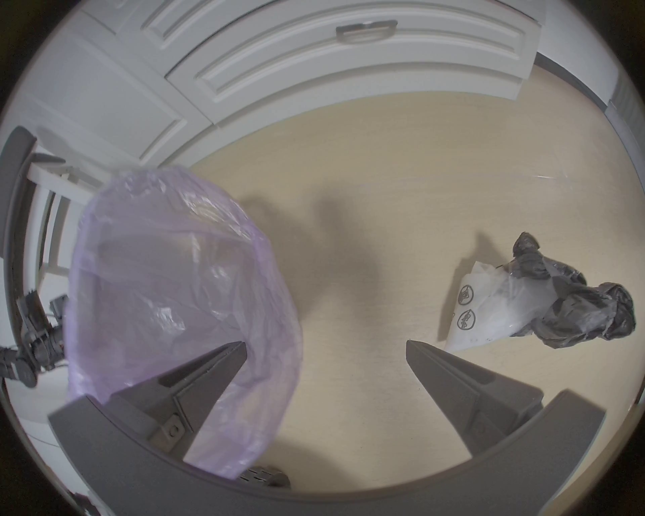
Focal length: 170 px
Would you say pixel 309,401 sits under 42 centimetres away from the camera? Yes
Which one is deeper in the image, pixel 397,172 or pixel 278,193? Pixel 278,193
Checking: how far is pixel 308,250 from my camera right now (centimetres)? 27.2 centimetres
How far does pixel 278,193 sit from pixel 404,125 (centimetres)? 28.2 centimetres
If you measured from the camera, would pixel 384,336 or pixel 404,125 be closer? Pixel 384,336
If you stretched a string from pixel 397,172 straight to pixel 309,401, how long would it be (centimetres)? 38.2 centimetres
